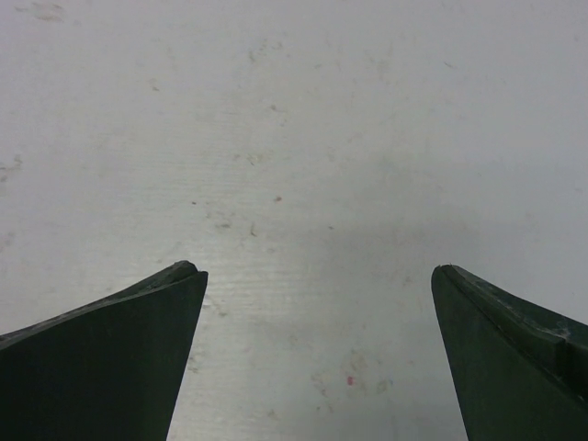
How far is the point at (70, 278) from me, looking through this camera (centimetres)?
Close to 27.7 centimetres.

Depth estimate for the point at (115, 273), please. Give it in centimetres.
It's about 27.8 centimetres away.

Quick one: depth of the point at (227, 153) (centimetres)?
It's about 30.0 centimetres away.

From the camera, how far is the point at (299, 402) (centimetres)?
Approximately 25.0 centimetres.

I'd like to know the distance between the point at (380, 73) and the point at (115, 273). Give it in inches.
Best guess: 9.7 inches.

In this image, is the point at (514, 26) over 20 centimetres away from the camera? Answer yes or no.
yes

